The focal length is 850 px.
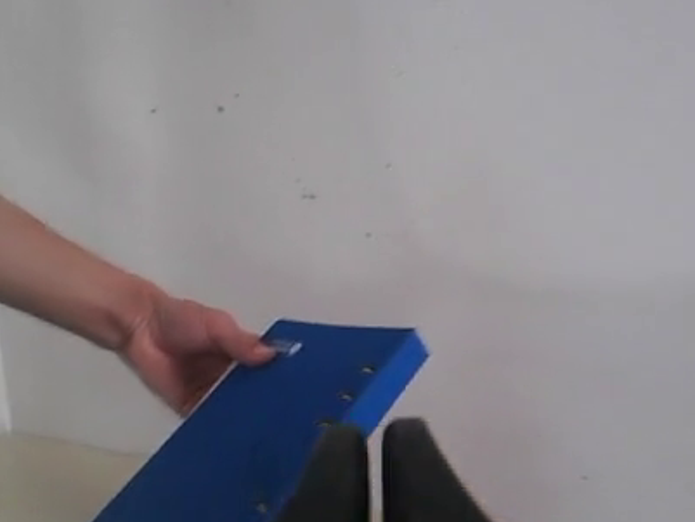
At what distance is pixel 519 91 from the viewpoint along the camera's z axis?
73.2 cm

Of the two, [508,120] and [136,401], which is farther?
[136,401]

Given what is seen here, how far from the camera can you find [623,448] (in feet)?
2.493

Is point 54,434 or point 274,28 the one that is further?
point 54,434

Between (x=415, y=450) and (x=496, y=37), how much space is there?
0.672 metres

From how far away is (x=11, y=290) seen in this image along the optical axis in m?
0.513

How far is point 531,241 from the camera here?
0.758 m

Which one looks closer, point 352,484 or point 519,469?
point 352,484

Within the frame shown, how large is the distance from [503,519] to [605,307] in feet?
0.812

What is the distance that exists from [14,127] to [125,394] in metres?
0.357

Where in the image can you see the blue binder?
(240,469)

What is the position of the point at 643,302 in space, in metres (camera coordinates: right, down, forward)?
(0.252, 0.035, 0.720)

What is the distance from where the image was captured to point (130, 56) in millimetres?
945

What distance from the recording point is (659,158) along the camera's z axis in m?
0.686

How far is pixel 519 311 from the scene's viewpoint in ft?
2.560

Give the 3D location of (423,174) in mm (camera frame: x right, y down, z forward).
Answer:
(72, -81, 797)

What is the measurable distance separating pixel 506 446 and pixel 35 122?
67.4cm

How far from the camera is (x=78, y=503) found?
0.956m
